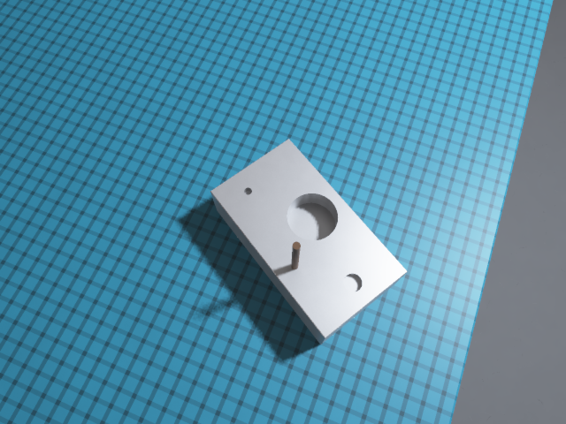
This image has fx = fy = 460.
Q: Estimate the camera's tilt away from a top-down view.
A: 22°
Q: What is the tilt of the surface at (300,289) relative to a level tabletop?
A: 0°
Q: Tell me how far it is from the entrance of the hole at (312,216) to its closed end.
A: 19 mm
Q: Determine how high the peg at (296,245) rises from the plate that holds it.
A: 51 mm
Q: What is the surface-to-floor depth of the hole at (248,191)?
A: 5 mm
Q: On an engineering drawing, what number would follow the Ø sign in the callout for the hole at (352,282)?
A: 14 mm
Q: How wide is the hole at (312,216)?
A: 40 mm
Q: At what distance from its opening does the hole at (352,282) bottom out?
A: 5 mm
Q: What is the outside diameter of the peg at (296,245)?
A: 5 mm
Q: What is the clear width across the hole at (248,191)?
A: 6 mm
